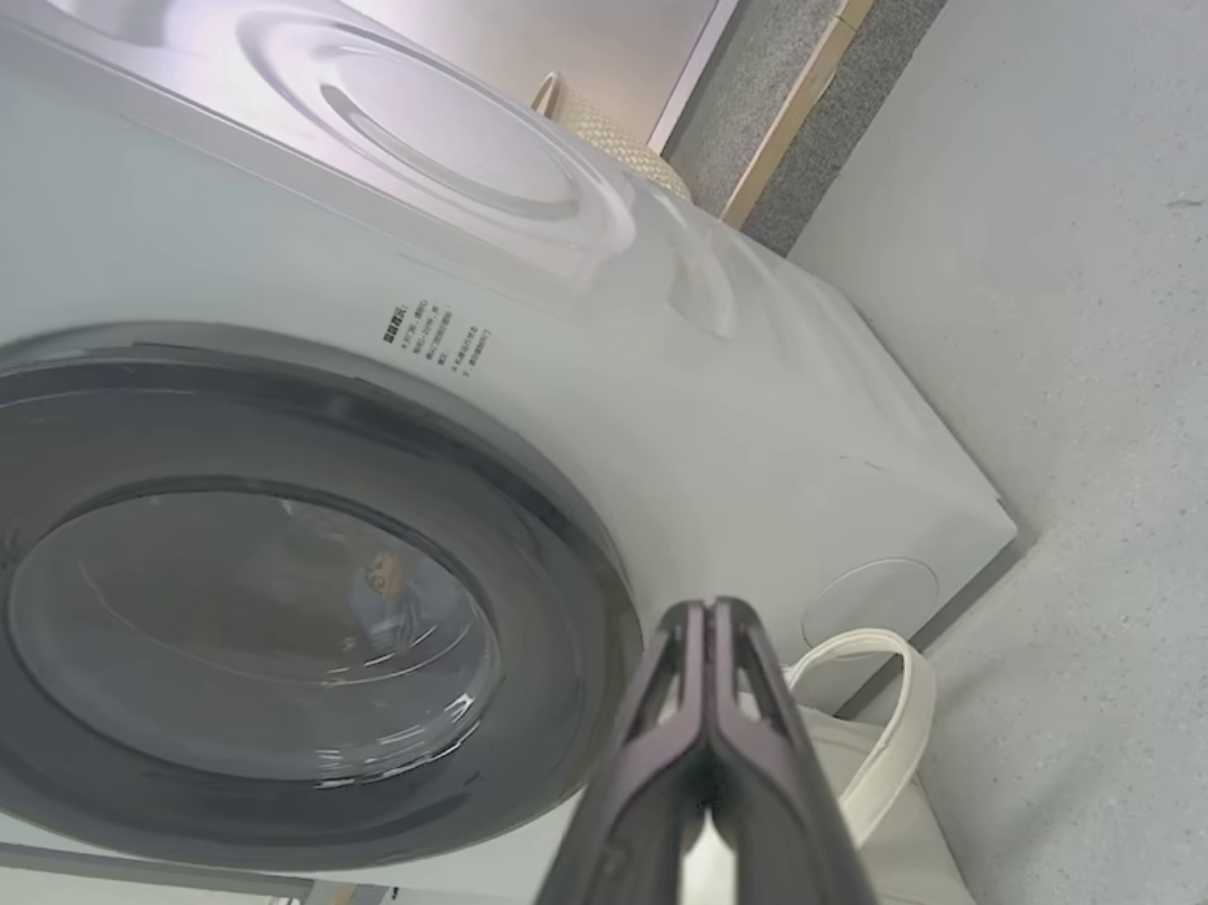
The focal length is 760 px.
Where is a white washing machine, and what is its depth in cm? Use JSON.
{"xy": [268, 403], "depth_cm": 35.1}
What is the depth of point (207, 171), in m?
0.32
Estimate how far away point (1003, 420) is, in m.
0.66
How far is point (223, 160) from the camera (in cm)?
31.9
